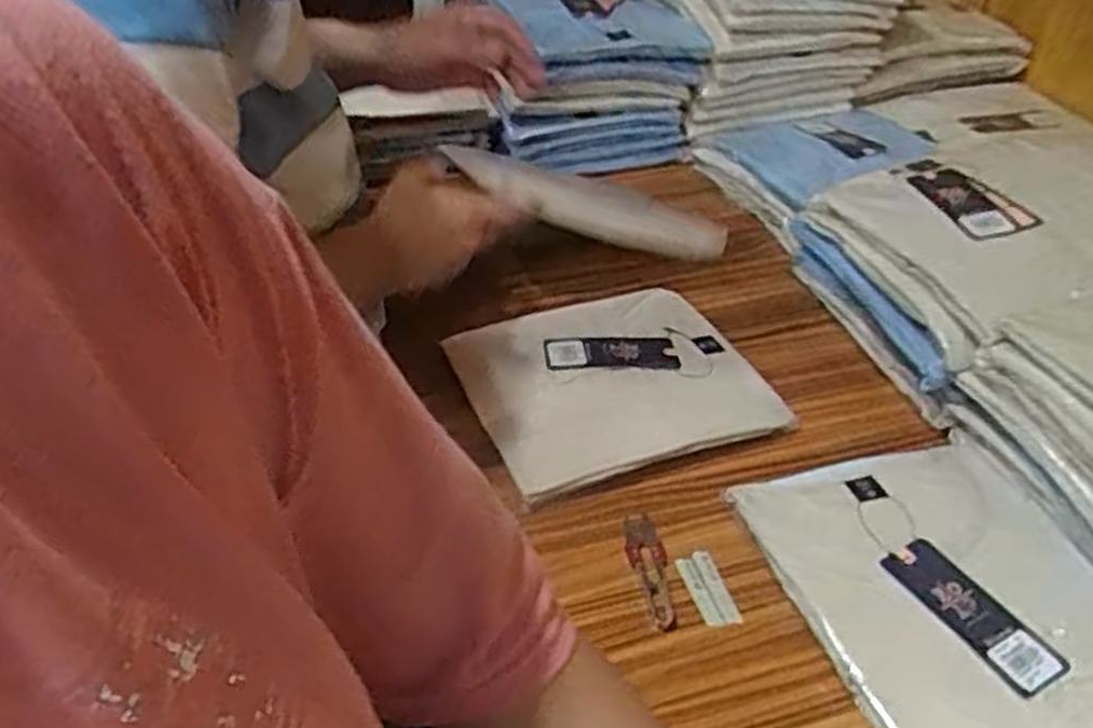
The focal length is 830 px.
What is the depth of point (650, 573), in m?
0.612
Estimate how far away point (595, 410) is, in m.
0.728
